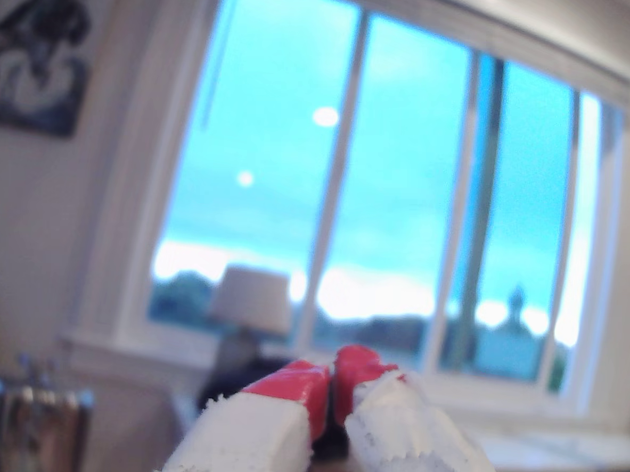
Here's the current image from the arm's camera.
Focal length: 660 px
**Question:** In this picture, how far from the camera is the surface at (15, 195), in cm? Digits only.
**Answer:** 132.1

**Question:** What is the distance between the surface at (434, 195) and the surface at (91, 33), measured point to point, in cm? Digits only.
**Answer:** 94.6

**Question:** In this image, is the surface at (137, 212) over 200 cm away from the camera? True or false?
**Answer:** False.

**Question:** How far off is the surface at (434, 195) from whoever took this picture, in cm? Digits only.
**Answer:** 168.7

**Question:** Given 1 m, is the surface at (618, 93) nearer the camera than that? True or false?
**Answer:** False.

